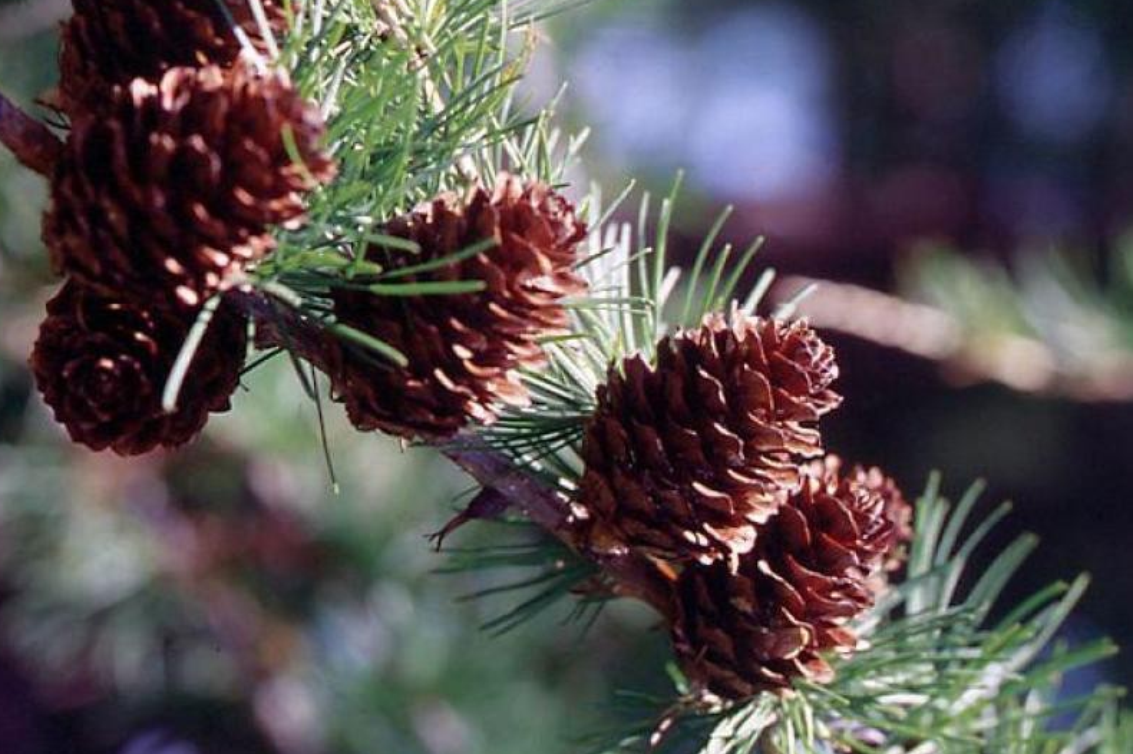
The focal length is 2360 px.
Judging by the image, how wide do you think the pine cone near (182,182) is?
I'd say 21 millimetres.
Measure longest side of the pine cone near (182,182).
Around 29 millimetres, longest side.
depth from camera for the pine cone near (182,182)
I'd say 227 millimetres.
